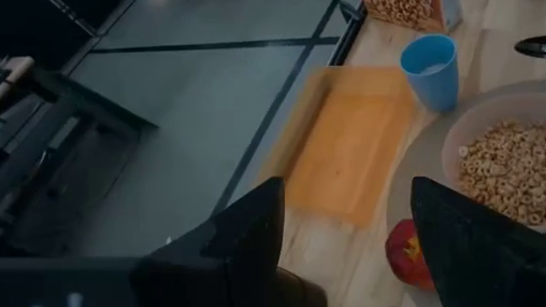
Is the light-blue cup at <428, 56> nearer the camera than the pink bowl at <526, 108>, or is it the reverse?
the pink bowl
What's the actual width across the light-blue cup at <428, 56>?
6.9 centimeters
